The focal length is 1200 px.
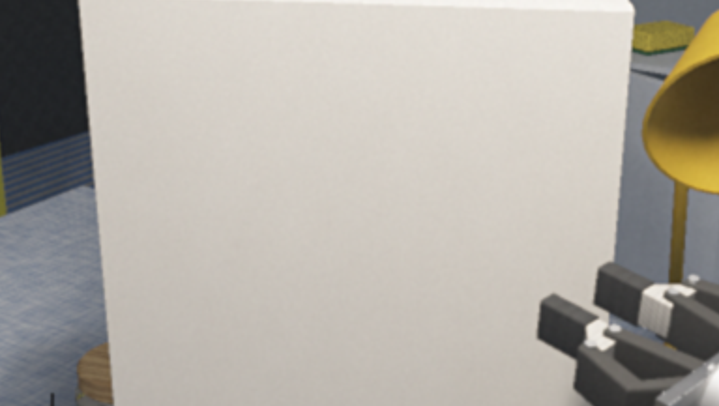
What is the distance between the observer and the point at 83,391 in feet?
2.455

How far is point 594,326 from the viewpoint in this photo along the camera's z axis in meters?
0.468

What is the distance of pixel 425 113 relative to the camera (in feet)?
1.702

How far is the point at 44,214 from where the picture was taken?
4.682ft

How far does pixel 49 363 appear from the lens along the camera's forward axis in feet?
3.533

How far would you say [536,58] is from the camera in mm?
504

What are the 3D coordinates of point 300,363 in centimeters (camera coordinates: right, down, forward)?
(-2.8, 7.6, 57.0)

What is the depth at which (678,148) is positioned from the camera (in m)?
0.776

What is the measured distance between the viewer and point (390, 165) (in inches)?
20.83

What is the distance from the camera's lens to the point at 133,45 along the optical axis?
1.726 ft

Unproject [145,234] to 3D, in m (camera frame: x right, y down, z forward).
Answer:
(-0.098, 0.015, 0.557)
